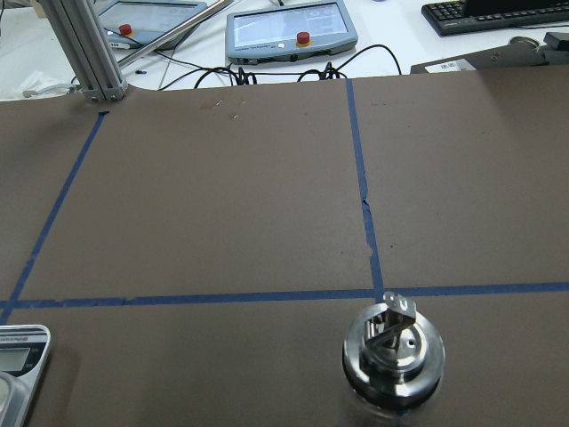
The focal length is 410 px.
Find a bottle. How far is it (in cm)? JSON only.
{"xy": [394, 350], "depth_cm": 20.5}
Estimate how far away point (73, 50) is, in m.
0.608
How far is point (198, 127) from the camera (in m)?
0.620
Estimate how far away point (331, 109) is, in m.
0.624
